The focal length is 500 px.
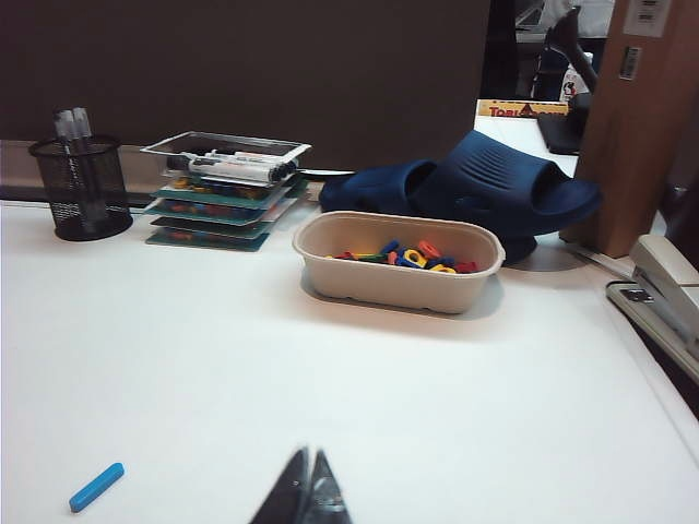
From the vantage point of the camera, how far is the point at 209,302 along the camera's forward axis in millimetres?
452

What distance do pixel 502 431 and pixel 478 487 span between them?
0.160ft

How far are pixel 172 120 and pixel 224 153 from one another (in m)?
0.148

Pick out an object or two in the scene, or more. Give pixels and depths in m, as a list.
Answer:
- stapler [666,288]: 0.402 m
- light blue bar [96,487]: 0.275 m

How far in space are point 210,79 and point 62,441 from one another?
20.56 inches

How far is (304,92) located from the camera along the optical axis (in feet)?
2.249

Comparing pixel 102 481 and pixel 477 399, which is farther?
pixel 477 399

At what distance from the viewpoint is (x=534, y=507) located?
274mm

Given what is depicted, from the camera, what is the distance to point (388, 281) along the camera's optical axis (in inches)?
16.72

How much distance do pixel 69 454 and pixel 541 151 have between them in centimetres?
87.9

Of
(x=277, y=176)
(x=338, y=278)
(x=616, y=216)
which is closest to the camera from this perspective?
(x=338, y=278)

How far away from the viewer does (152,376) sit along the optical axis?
0.365 metres

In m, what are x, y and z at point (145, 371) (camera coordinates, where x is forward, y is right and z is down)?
(0.368, -0.155, 0.082)

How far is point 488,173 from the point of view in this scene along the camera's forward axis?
50.3 cm

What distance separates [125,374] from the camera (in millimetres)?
364

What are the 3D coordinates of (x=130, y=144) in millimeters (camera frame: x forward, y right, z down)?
(739, -333, -172)

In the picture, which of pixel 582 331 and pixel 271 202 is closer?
pixel 582 331

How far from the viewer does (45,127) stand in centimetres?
73.3
